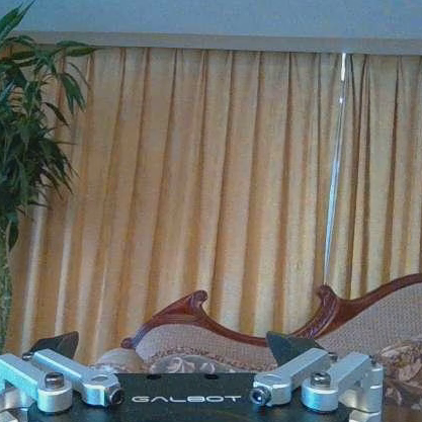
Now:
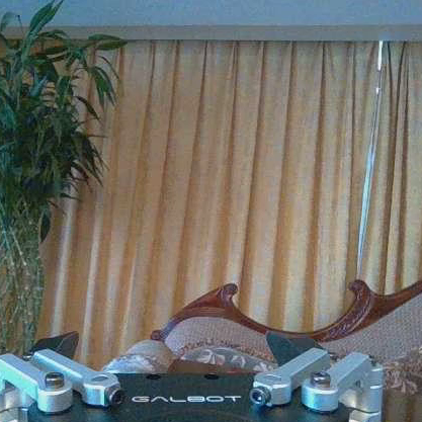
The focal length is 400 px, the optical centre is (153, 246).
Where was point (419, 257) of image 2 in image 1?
[382, 262]
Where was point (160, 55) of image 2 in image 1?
[130, 62]
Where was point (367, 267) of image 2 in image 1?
[333, 273]
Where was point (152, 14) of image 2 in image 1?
[121, 22]
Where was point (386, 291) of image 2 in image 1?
[351, 296]
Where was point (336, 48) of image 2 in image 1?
[302, 58]
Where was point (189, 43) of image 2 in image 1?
[159, 51]
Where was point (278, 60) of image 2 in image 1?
[247, 69]
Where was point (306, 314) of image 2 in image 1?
[275, 319]
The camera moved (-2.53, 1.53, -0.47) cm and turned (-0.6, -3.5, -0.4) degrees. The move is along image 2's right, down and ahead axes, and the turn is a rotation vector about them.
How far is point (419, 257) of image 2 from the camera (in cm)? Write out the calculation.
In image 1: (382, 262)
Lens distortion: small
Corrected for the turn = (382, 262) rotated by (0.6, 3.5, 0.4) degrees = (415, 260)
Disparity in x = 415 − 419 = -4 px, too small to triangulate
Depth by eye ≈ 220.0 cm
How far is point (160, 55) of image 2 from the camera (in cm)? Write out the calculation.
In image 1: (130, 62)
Lens distortion: small
Corrected for the turn = (130, 62) rotated by (0.6, 3.5, 0.4) degrees = (156, 57)
Disparity in x = 156 − 160 = -4 px, too small to triangulate
Depth by eye ≈ 247.0 cm
